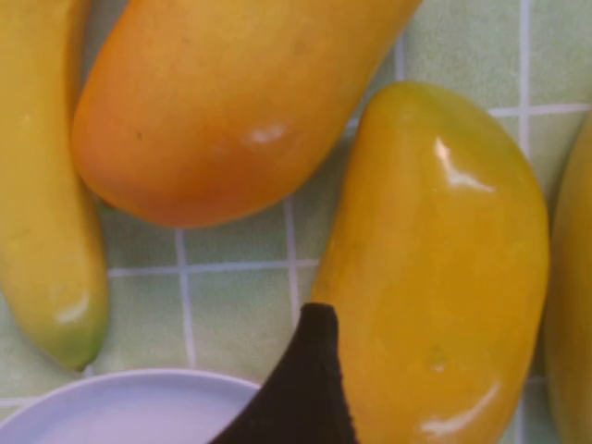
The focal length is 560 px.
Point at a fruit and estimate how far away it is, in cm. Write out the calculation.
Location: (432, 275)
Opposite edges: (327, 243), (542, 304)
Apparent size = √((542 − 327)² + (304 − 243)²) = 223 px
True size ≈ 6.3 cm
Distance from the camera = focal length × true size / apparent size = 560 × 6.3 / 223 = 15.8 cm
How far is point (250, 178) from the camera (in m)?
0.15
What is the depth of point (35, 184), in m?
0.18
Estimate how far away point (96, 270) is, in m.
0.19
